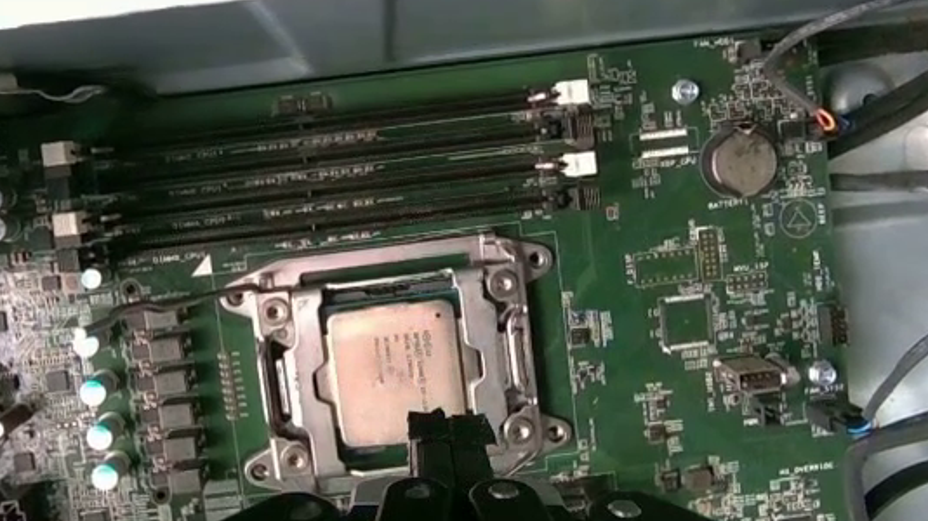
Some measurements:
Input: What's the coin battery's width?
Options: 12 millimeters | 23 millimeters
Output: 23 millimeters
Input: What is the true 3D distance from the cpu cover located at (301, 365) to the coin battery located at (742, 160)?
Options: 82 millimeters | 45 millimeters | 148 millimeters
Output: 148 millimeters
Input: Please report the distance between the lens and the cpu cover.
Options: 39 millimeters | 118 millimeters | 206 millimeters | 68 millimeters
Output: 206 millimeters
